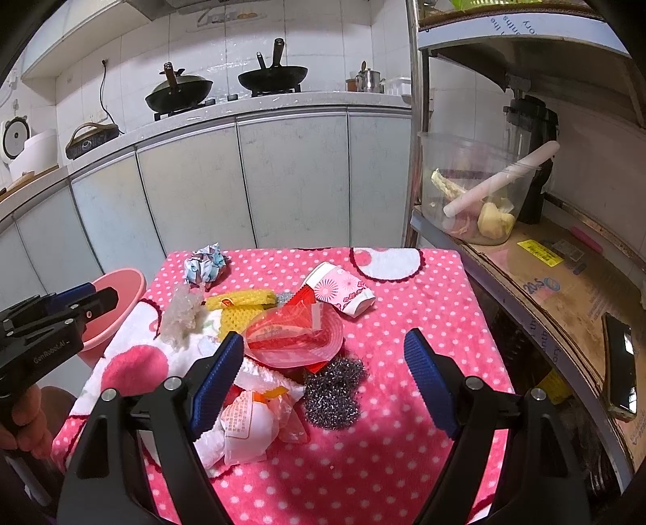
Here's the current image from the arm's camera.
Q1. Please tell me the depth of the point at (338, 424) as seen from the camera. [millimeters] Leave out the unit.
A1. 176

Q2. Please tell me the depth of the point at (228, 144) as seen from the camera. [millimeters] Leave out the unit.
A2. 729

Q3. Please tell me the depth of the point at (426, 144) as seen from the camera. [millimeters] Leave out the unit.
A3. 407

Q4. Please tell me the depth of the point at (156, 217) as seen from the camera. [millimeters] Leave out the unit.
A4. 783

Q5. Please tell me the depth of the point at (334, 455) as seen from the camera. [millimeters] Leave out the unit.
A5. 162

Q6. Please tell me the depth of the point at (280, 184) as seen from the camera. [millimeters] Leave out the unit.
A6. 859

